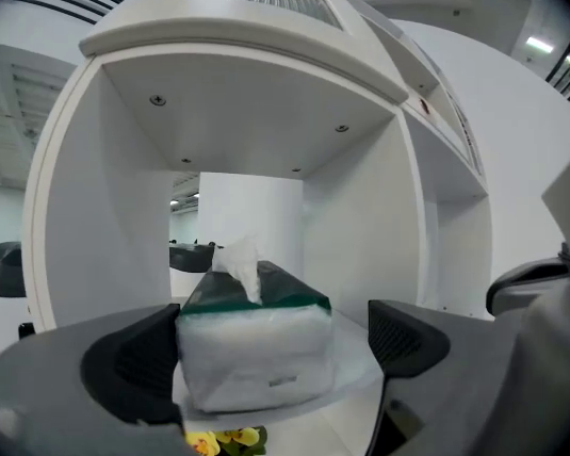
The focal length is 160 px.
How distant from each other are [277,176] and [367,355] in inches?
11.92

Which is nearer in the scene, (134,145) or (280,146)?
(134,145)

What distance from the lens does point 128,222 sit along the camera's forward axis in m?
0.12

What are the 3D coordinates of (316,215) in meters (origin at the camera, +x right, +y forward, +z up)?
(0.058, 0.287, 0.022)

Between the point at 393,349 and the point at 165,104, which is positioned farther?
the point at 165,104

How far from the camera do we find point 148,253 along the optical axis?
0.16 m

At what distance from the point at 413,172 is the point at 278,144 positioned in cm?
15.5

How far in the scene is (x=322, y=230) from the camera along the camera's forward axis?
0.27 meters

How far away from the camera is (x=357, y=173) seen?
0.618 feet

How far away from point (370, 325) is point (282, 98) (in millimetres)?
183

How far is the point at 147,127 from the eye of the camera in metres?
0.12

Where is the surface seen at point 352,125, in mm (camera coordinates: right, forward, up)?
(73, 150, 110)

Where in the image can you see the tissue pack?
[255, 347]

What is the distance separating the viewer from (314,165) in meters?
0.26

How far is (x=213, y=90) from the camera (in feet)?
0.32

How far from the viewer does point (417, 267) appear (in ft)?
0.39

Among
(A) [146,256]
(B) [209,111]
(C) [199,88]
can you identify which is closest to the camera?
(C) [199,88]

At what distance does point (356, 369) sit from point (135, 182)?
0.27m
